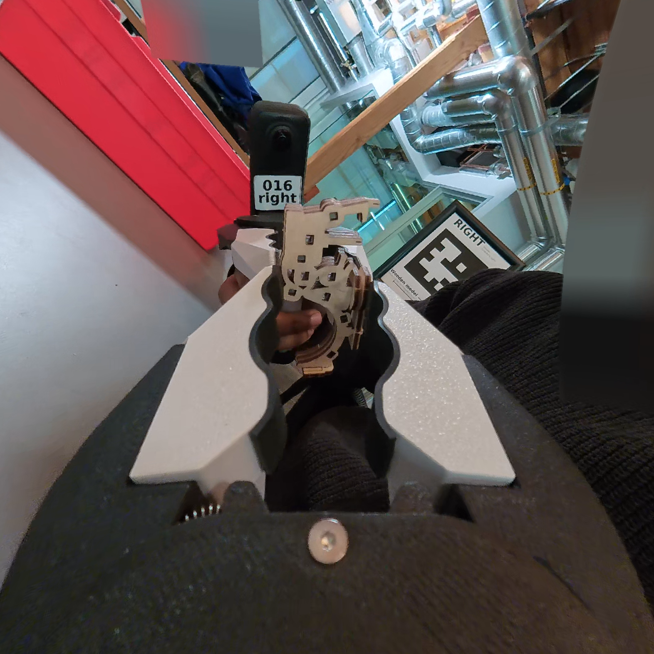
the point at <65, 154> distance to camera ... 28 centimetres.
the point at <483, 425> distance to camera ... 7 centimetres.
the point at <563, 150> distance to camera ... 274 centimetres.
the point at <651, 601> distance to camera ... 15 centimetres.
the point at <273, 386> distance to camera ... 8 centimetres.
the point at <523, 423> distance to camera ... 7 centimetres.
